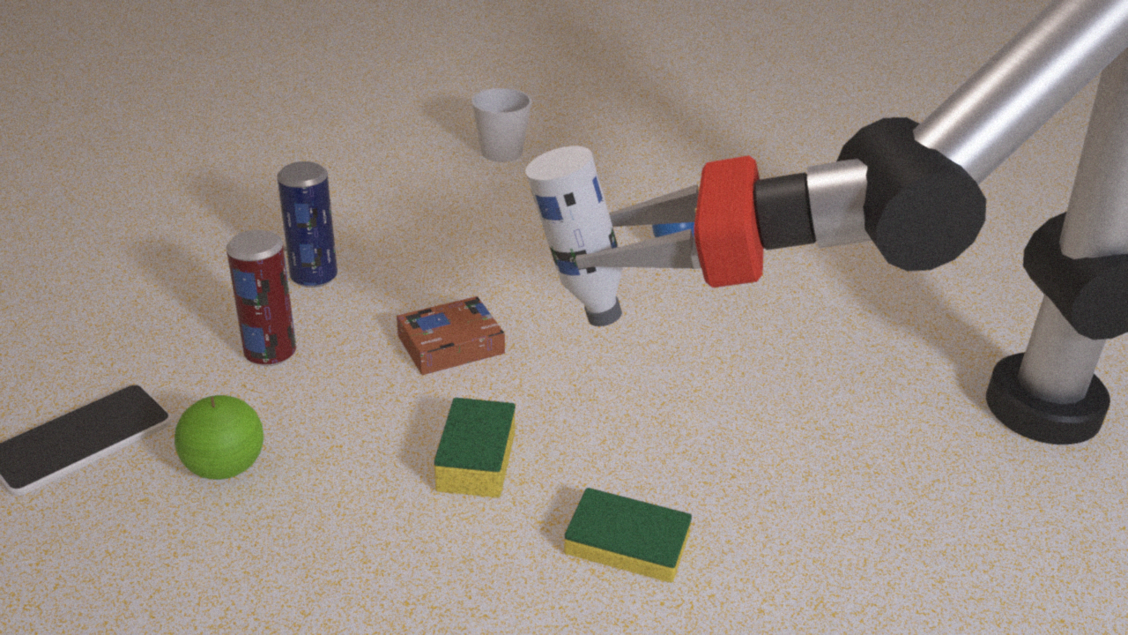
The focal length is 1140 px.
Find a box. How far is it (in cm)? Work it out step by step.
Position in the image: (450, 335)
Edge pixels: (405, 346), (496, 322)
Size in the image = √((496 − 405)² + (346 − 322)²) = 94 px
Real size ≈ 9.7 cm
Depth = focal length × real size ÷ size in the image = 1140 × 9.7 ÷ 94 = 117.6 cm
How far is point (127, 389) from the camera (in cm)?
110.9
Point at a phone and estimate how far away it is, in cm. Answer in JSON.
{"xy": [79, 438], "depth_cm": 104.9}
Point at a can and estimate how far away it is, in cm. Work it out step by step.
Position in the image: (307, 223)
Edge pixels: (300, 161), (316, 286)
Size in the image = √((316 − 300)² + (286 − 161)²) = 126 px
Real size ≈ 14.0 cm
Depth = focal length × real size ÷ size in the image = 1140 × 14.0 ÷ 126 = 126.7 cm
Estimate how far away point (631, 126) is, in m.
1.632
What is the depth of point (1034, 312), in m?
1.277
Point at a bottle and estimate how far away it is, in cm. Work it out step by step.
Position in the image: (577, 227)
Edge pixels: (554, 149), (608, 324)
Size in the image = √((608 − 554)² + (324 − 149)²) = 183 px
Real size ≈ 15.6 cm
Depth = focal length × real size ÷ size in the image = 1140 × 15.6 ÷ 183 = 97.2 cm
